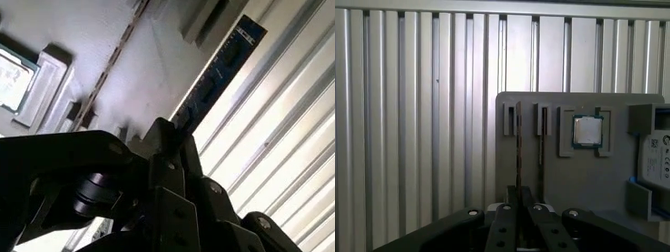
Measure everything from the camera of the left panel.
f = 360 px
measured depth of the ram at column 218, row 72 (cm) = 13.7
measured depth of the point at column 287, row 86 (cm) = 24.1
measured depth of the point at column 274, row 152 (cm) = 26.2
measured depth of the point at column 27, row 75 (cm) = 21.7
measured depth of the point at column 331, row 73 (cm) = 23.8
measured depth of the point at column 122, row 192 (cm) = 11.1
